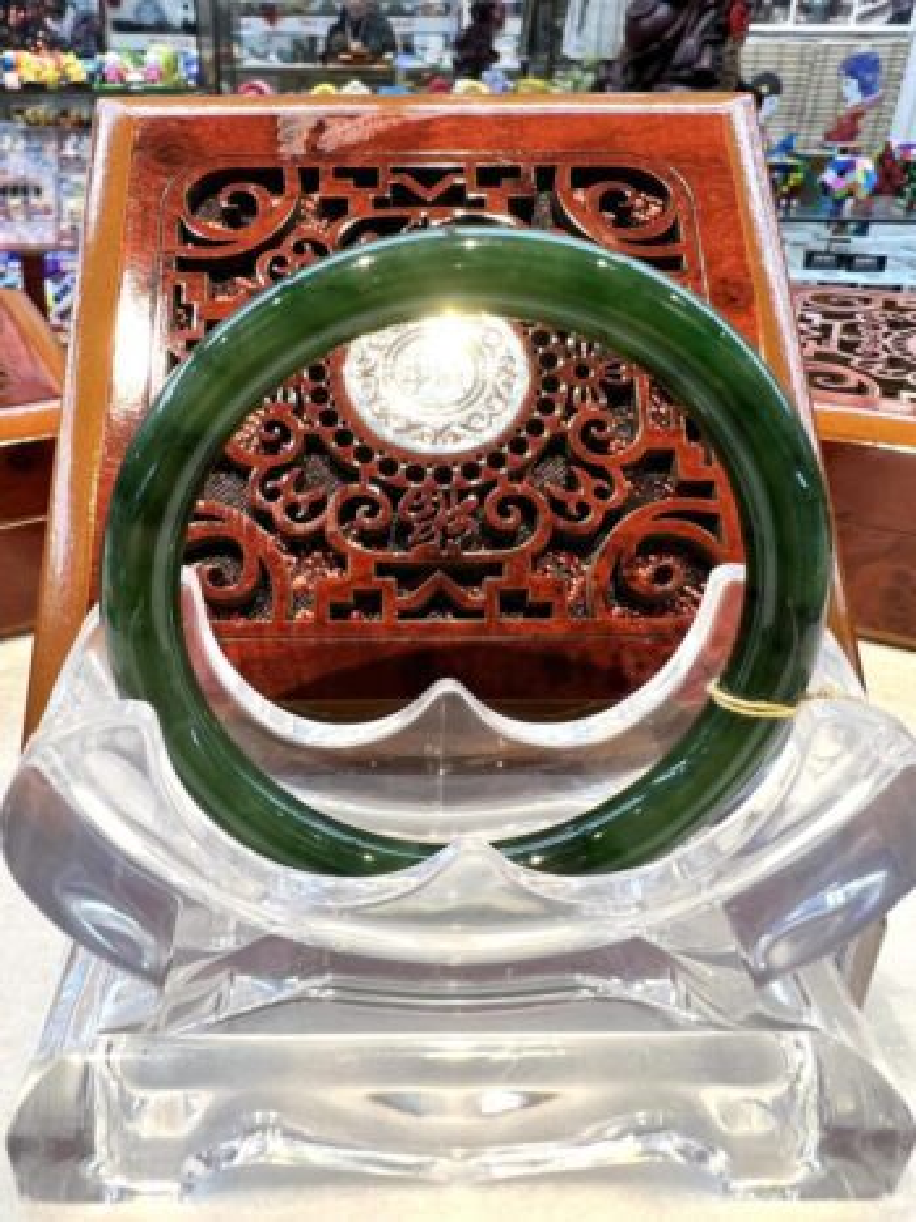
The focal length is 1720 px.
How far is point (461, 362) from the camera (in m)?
0.23
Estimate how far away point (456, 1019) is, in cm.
18.3
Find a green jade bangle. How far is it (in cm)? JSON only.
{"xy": [506, 291], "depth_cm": 17.5}
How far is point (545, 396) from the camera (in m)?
0.24
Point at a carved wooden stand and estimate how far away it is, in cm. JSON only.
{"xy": [404, 516], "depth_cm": 23.3}
